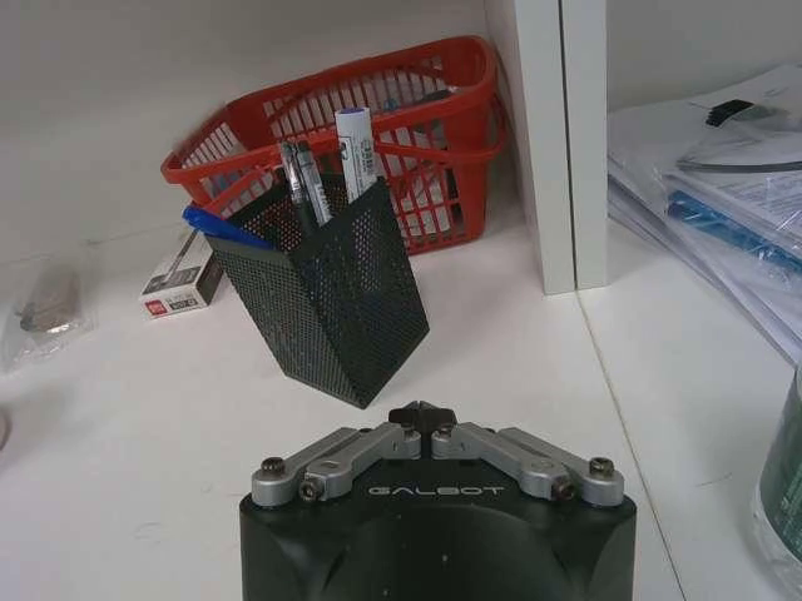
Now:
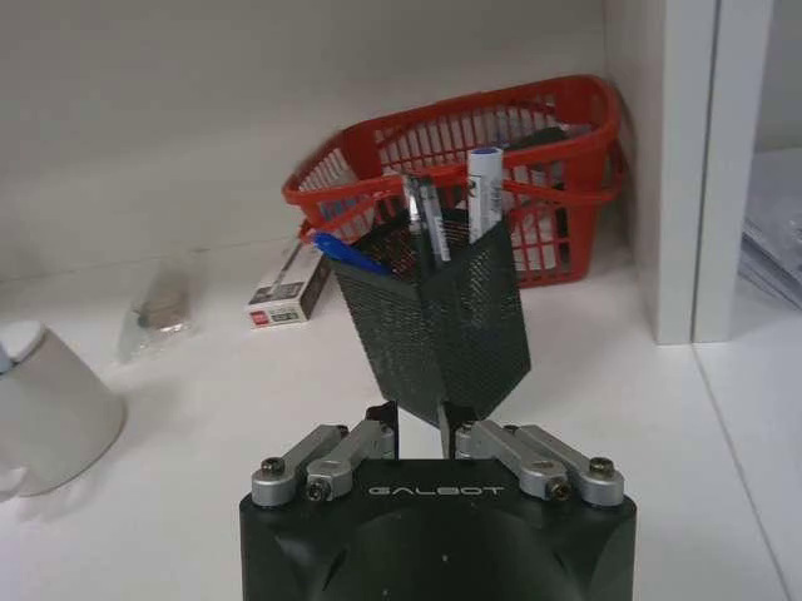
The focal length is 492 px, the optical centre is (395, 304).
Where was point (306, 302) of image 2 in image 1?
[204, 286]
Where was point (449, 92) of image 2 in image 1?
[336, 58]
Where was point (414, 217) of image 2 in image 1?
[294, 186]
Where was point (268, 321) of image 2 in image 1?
[166, 310]
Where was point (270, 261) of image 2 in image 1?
[165, 248]
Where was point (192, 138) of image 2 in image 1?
[63, 120]
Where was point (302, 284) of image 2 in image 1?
[199, 269]
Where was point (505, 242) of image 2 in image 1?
[383, 203]
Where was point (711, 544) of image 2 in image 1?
hidden
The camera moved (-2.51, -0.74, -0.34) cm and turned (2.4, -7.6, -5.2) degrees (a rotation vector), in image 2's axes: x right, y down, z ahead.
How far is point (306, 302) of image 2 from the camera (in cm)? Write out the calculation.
In image 1: (204, 286)
Lens distortion: small
Without the rotation = (204, 286) rotated by (-2.4, 7.6, 5.2) degrees = (277, 293)
Disparity in x = 277 - 306 = -29 px
Pixels from centre = 277 - 395 = -118 px
Depth = (focal length · move right - pixels from centre · move ahead) / disparity = (492 · (-2.51) - (-118) · (-0.34)) / (-29) = (-1234.92 - 40.12) / (-29) = -1275.04 / (-29) = 44.0 cm
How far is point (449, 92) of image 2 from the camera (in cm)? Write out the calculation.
In image 1: (336, 58)
Lens distortion: small
Without the rotation = (336, 58) rotated by (-2.4, 7.6, 5.2) degrees = (423, 83)
Disparity in x = 423 - 449 = -26 px
Pixels from centre = 423 - 395 = 28 px
Depth = (focal length · move right - pixels from centre · move ahead) / disparity = (492 · (-2.51) - 28 · (-0.34)) / (-26) = (-1234.92 - (-9.52)) / (-26) = -1225.4 / (-26) = 47.1 cm
